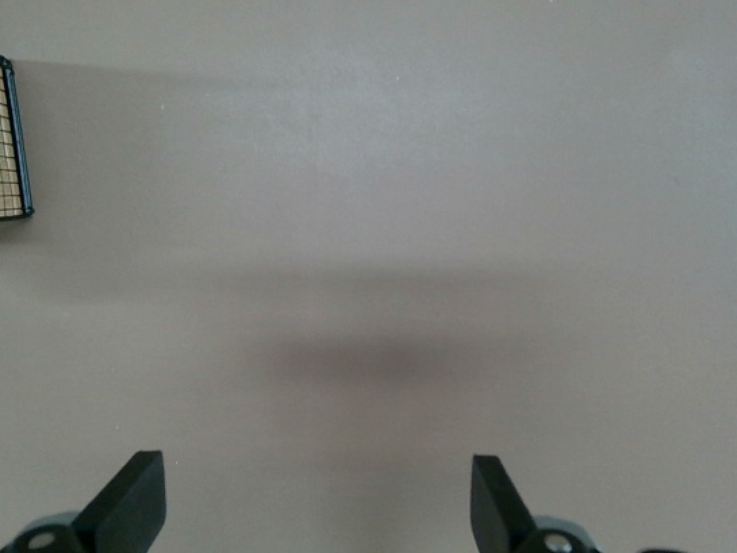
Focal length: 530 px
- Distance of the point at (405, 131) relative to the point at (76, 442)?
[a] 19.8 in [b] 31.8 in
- a
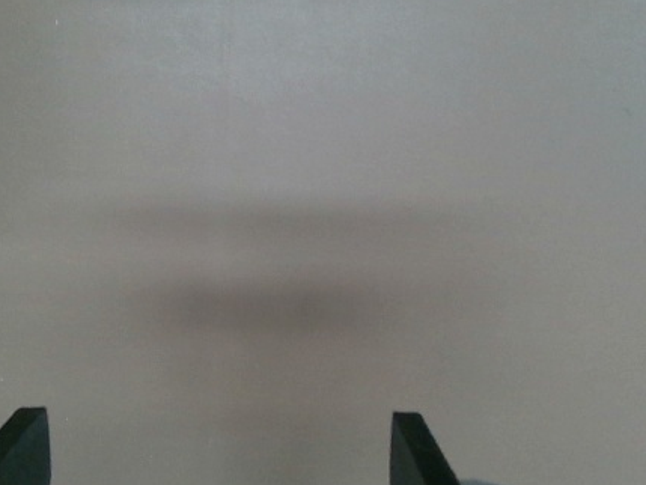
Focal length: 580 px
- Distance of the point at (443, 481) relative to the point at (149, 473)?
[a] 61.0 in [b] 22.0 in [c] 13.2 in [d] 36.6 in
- b
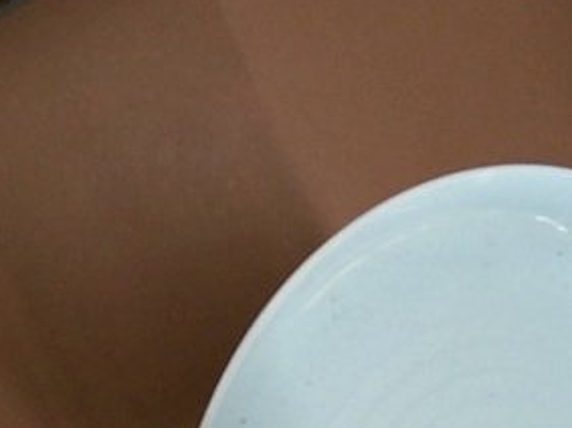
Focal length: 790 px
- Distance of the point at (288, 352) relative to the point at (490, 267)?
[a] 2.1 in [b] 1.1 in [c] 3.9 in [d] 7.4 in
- a
